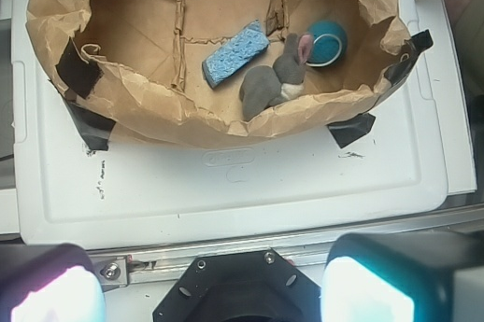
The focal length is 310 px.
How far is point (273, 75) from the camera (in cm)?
25.6
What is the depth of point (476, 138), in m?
0.315
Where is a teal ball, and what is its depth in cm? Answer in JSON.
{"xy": [330, 35], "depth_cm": 26.5}
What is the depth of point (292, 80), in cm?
25.4
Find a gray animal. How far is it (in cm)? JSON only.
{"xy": [267, 87], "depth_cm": 25.3}
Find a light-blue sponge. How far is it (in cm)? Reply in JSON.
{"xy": [250, 40], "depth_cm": 28.8}
